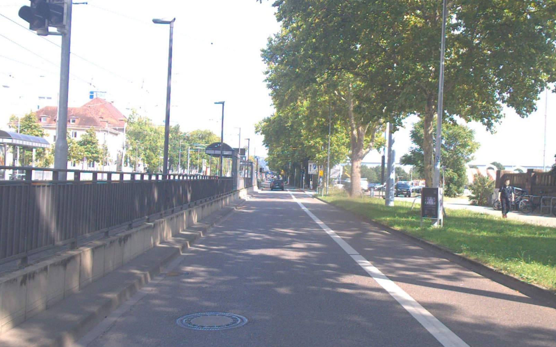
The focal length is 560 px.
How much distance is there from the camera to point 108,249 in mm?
7939

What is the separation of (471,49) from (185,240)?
552 inches

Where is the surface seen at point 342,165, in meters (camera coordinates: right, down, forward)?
(7.85, -0.95, 68.46)

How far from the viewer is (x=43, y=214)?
5.99 m

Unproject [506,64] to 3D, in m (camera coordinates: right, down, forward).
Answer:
(8.95, -4.10, 21.87)

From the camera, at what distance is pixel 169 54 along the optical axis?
13853 mm

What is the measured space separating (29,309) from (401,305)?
166 inches

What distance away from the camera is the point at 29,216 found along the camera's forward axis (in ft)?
18.4

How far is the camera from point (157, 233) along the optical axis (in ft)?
37.5

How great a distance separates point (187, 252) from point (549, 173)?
2701 cm

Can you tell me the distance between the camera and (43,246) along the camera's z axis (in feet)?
19.8

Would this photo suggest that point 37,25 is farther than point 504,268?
No

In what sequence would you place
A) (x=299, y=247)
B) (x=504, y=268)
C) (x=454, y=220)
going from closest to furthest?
1. (x=504, y=268)
2. (x=299, y=247)
3. (x=454, y=220)

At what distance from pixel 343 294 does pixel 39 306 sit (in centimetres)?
377

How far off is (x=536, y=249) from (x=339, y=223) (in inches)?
327

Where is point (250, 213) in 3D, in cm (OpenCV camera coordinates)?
(-123, 167, 2467)

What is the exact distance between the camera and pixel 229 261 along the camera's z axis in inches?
413

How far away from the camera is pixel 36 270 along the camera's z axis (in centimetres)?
546

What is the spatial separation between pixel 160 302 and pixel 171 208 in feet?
22.7

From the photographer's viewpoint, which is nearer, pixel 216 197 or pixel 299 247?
pixel 299 247

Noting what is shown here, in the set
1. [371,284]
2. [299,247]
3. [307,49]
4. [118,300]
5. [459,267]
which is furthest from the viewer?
[307,49]

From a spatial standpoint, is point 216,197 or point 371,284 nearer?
point 371,284

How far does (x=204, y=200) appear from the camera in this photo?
20640mm
